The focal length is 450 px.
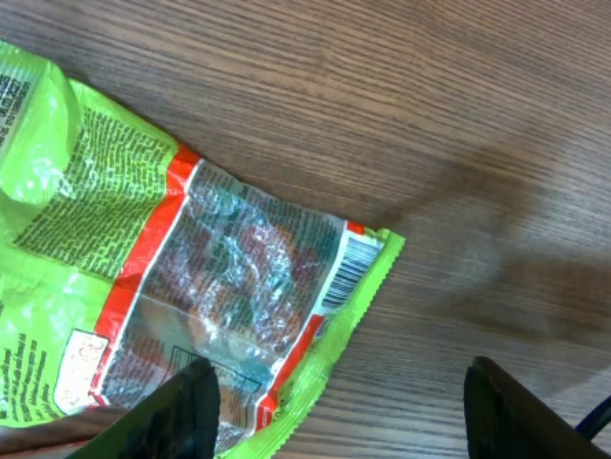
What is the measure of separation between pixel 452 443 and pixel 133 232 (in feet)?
0.675

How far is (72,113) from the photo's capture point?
0.533 ft

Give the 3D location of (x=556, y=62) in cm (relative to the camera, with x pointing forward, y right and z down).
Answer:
(20.8, 12.4, -8.3)

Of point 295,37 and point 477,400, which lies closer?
point 477,400

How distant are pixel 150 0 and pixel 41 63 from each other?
4.8 cm

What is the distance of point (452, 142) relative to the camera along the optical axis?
0.209 metres

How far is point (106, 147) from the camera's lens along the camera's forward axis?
0.167 meters

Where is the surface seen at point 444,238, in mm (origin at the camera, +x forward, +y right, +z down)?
(219, 70, 4)

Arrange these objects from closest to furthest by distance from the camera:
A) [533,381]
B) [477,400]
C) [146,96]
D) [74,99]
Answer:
[477,400]
[74,99]
[146,96]
[533,381]

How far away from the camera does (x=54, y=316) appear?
0.170m

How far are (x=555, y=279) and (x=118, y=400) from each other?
0.221 m

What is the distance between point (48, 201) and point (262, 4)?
0.113 metres

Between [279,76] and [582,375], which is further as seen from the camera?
[582,375]

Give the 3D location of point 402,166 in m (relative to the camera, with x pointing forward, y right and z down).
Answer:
(0.208, 0.047, -0.030)

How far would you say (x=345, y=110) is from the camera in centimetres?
19.9

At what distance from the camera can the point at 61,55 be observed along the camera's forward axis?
0.179 metres

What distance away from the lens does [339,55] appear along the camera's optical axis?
0.193 m

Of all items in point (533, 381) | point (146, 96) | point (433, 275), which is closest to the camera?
point (146, 96)

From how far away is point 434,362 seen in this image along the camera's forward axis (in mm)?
234

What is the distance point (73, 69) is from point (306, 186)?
0.103 m

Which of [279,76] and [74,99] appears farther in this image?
[279,76]

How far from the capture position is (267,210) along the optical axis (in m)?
0.177

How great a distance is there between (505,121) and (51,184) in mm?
198
